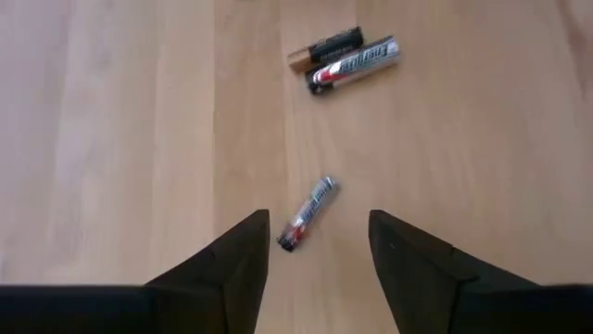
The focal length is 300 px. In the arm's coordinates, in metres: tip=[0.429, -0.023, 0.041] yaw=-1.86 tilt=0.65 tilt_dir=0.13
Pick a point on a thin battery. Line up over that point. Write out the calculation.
Thin battery: at (309, 212)
Going straight down, the gripper lands at: (346, 228)
Error right in the picture ~ -0.019 m
Error up in the picture ~ 0.009 m
Picture right, in the arm's axes = (cos(yaw), sin(yaw)) = (cos(-1.86), sin(-1.86)) = (-0.285, -0.958)
Picture up, in the arm's axes = (-sin(yaw), cos(yaw)) = (0.958, -0.285)
Move = error right * picture right + error up * picture up = -0.019 * (-0.285, -0.958) + 0.009 * (0.958, -0.285) = (0.014, 0.016) m
Goal = tip + move = (0.429, -0.023) + (0.014, 0.016) = (0.443, -0.007) m
Distance to move = sqrt(0.014**2 + 0.016**2) = 0.021 m
Lined up before the move (within 0.02 m)? 0.021 >= 0.02, so no
